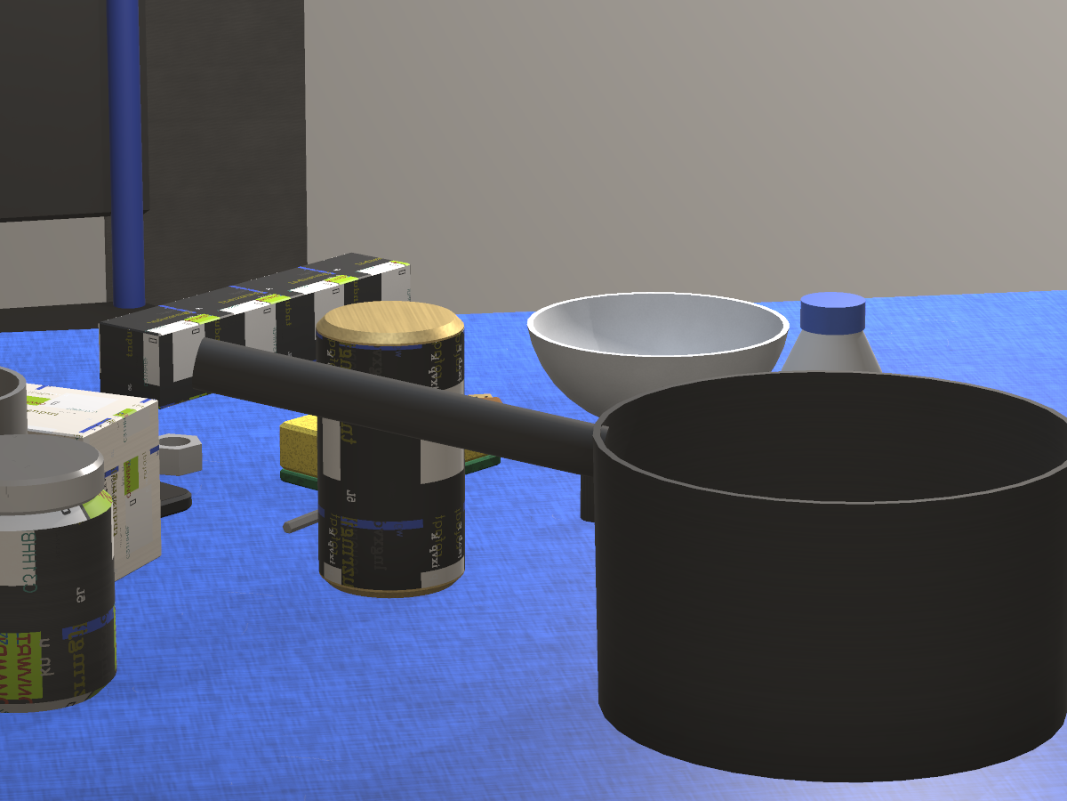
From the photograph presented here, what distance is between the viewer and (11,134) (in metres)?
3.659

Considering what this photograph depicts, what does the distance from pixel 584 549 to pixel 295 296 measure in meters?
0.359

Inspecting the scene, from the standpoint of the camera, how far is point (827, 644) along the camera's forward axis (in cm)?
165.8

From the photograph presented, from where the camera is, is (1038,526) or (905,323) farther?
(905,323)

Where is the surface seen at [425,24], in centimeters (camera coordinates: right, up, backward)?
(-12.6, 43.8, -496.4)

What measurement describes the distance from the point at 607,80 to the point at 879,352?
8.426 feet

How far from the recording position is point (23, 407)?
1.822 m

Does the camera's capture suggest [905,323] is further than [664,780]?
Yes

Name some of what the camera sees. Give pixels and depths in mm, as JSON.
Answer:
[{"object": "can", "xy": [385, 476], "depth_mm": 1880}, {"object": "pot", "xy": [780, 583], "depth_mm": 1655}]

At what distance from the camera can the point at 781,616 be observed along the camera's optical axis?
1.658 m

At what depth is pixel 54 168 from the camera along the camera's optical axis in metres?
3.677

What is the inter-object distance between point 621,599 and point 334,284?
0.618 meters

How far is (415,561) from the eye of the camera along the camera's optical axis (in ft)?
6.208

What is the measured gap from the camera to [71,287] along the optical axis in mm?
5312

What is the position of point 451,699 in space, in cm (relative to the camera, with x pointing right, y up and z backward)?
(-3.4, -12.4, -176.9)

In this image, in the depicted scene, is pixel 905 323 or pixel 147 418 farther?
pixel 905 323

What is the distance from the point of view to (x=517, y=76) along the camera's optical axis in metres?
4.918

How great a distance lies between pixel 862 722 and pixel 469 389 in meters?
0.611
